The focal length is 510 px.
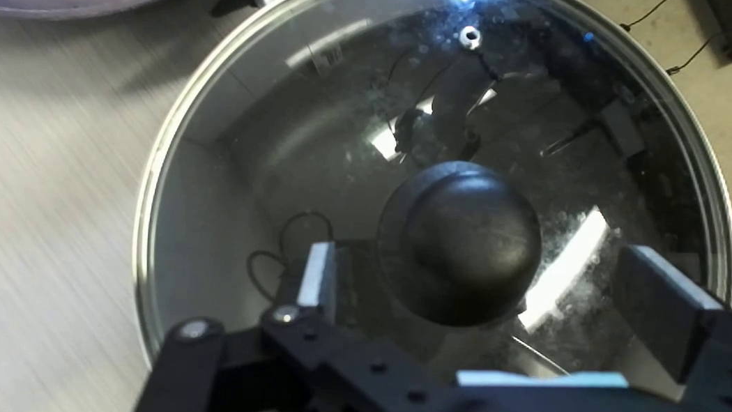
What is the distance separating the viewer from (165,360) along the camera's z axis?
0.324 ft

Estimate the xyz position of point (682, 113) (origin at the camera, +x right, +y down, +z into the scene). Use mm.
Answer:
(133, -39, 213)

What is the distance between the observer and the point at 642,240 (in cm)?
21.3

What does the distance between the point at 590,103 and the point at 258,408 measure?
186 mm

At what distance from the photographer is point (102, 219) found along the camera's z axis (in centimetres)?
30.6

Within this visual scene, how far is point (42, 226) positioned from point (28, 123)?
0.064m

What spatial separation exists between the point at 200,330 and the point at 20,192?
0.264 metres

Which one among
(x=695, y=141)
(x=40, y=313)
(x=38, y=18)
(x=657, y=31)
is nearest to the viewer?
(x=695, y=141)

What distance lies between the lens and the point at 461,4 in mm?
222

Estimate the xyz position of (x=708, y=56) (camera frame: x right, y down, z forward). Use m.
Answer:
(0.948, -0.415, 1.395)

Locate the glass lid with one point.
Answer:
[433,150]

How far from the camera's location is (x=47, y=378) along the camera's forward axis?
292 mm

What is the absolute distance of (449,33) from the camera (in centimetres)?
22.1

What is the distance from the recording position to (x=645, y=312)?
5.57 inches

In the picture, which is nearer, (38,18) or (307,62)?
(307,62)

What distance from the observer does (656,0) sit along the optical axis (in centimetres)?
138.9

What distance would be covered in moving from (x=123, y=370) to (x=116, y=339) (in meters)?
0.018

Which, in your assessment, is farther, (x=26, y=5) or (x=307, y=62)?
(x=26, y=5)
